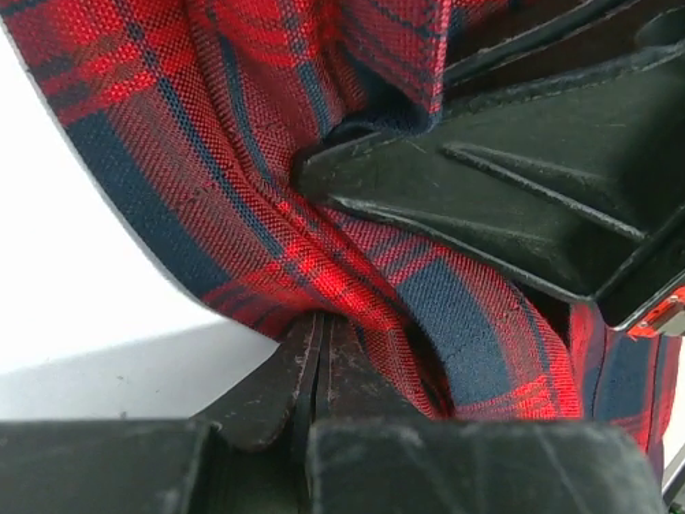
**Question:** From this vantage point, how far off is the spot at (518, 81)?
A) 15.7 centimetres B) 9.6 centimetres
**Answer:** B)

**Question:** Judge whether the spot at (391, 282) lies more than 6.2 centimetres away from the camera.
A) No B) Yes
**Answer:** B)

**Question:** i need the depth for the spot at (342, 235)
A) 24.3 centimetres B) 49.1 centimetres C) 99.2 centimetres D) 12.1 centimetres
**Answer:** D)

